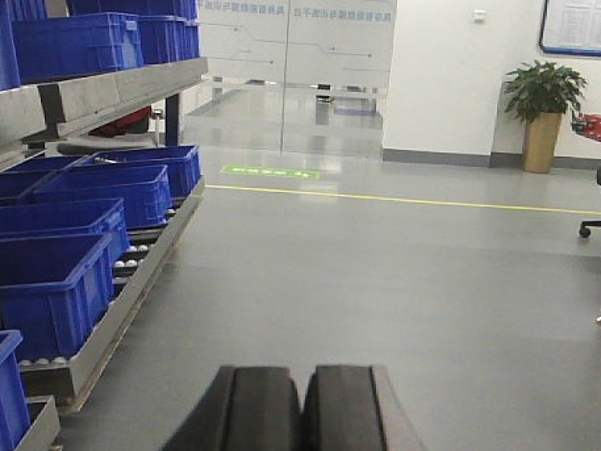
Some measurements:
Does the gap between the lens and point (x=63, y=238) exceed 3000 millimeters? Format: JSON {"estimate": false}
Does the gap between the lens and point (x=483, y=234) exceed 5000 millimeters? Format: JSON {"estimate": false}
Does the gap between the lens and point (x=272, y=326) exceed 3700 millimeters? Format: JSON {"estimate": false}
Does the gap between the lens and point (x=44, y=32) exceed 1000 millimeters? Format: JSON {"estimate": true}
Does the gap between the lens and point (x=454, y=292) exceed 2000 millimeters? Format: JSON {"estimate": true}
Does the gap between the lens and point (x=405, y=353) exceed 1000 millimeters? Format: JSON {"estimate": true}
